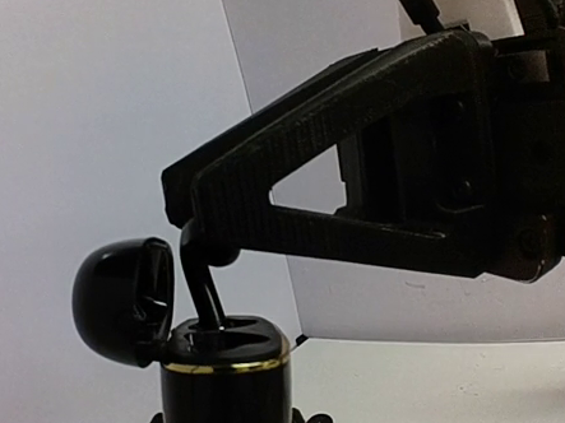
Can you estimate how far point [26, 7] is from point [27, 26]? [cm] 3.6 centimetres
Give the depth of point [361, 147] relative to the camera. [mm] 127 millimetres
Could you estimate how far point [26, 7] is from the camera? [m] 0.555 metres
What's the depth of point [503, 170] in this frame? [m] 0.110 metres
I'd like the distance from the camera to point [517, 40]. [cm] 10.9 centimetres
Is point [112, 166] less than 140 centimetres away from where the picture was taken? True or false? true
